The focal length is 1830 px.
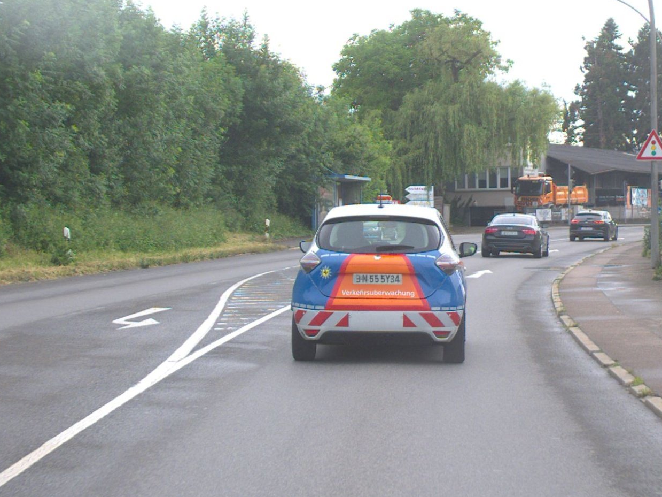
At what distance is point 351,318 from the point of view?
665 inches

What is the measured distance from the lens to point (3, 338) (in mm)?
19753

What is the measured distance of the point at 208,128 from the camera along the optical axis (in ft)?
215

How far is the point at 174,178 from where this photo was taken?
57.0 m

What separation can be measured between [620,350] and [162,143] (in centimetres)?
3971

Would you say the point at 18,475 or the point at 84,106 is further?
the point at 84,106

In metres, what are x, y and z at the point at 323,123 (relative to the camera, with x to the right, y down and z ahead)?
(-0.30, -5.05, 74.49)

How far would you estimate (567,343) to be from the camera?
66.8 feet

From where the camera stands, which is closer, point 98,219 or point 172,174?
point 98,219

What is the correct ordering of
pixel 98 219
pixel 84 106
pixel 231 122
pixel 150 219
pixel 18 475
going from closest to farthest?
pixel 18 475
pixel 84 106
pixel 98 219
pixel 150 219
pixel 231 122

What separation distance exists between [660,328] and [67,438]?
1203cm

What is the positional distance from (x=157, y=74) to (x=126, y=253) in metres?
5.79

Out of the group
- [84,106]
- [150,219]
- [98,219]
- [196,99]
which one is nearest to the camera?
[84,106]

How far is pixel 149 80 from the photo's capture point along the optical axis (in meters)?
55.0

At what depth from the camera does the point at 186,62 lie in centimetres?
5854

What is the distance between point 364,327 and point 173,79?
3992 centimetres

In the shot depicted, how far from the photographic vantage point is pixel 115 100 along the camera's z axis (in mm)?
49415

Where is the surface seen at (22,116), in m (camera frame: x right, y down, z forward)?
(-7.28, -3.08, 43.33)

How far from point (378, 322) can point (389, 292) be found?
284mm

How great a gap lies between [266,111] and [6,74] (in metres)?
30.4

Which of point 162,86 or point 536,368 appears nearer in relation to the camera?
point 536,368

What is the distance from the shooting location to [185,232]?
5511cm

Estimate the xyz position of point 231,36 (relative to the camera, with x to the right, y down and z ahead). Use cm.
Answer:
(-406, -861, 7500)
